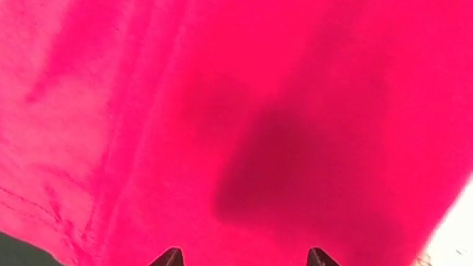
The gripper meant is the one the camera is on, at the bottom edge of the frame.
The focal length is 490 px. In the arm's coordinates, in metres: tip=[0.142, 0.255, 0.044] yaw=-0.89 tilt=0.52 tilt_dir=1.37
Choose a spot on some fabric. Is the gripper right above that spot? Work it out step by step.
Fabric: pixel (243, 81)
Spot straight below the gripper: (271, 218)
Gap right in the image ~ -0.011 m
Gap up in the image ~ 0.047 m
Image right, in the arm's axes = (cos(yaw), sin(yaw)) = (cos(-0.89), sin(-0.89)) = (0.629, -0.777)
Image up, in the arm's axes = (-sin(yaw), cos(yaw)) = (0.777, 0.629)
Move = gap right * image right + gap up * image up = -0.011 * (0.629, -0.777) + 0.047 * (0.777, 0.629) = (0.030, 0.038) m
Target = tip + move = (0.142, 0.255) + (0.030, 0.038) = (0.172, 0.293) m
Length of the move = sqrt(0.030**2 + 0.038**2) = 0.048 m
Lined up (within 0.02 m)? 0.048 >= 0.02, so no
